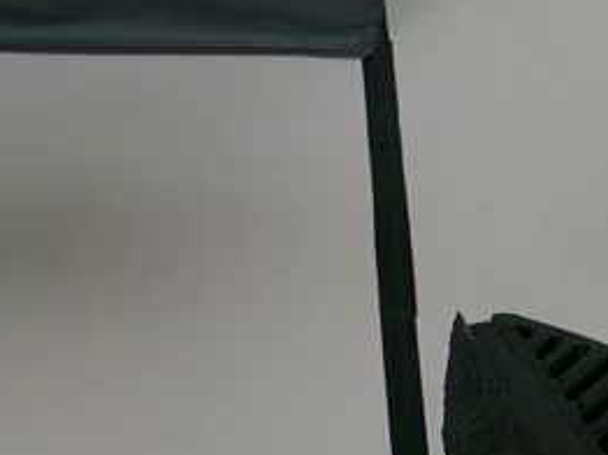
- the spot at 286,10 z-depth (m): 0.527
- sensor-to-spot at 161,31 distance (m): 0.531
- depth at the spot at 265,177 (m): 0.505
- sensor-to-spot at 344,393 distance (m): 0.451
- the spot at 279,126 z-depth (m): 0.522
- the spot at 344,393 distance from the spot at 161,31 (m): 0.235
